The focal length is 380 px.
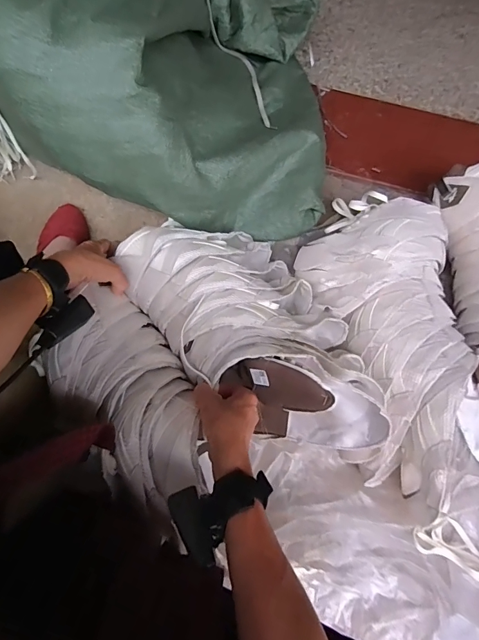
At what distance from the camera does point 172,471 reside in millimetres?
466

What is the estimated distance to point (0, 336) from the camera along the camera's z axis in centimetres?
32.1

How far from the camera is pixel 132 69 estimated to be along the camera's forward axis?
0.45m

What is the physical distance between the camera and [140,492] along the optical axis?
48.1 centimetres

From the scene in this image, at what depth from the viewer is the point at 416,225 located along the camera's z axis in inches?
22.76

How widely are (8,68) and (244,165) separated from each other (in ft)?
1.15

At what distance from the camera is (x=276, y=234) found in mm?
643

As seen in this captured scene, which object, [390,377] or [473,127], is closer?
[390,377]

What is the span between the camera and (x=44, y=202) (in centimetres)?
69.4

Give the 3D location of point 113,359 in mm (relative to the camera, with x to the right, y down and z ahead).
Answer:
(-173, 52, 515)

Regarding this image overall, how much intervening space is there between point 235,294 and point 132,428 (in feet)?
0.72

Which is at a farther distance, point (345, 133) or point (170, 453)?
point (345, 133)

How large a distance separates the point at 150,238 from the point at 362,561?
0.55 metres

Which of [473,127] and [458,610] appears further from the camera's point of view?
[473,127]

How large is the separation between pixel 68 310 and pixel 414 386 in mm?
455

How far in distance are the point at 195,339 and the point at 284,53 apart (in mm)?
601

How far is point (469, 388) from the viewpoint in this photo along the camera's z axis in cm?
67.0

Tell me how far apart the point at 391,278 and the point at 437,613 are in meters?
0.46

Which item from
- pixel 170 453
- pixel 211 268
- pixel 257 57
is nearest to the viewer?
pixel 170 453

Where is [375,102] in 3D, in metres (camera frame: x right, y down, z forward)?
(0.283, -0.456, 0.785)

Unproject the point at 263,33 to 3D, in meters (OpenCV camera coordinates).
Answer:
(0.046, -0.540, 0.671)

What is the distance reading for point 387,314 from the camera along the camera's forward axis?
0.56 meters

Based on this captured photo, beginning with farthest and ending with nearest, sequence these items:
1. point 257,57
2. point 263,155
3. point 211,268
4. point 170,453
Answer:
1. point 257,57
2. point 263,155
3. point 211,268
4. point 170,453
